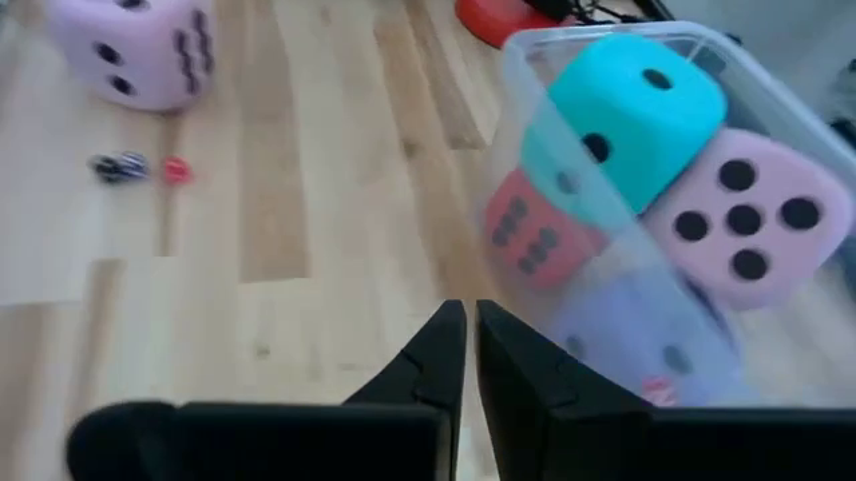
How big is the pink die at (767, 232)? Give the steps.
Actual span ≈ 7.7 cm
Edge pixels: (693, 165), (812, 273)
Apparent span = √((812 − 693)² + (273 − 165)²) = 161 px
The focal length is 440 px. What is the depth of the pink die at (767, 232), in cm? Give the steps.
Depth = focal length × actual span / apparent span = 440 × 7.7 / 161 = 21.0 cm
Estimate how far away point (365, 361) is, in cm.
28.2
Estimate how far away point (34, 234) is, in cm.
27.9
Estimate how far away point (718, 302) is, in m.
0.238
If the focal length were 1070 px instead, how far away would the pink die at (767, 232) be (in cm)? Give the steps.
Depth = focal length × actual span / apparent span = 1070 × 7.7 / 161 = 51.2 cm
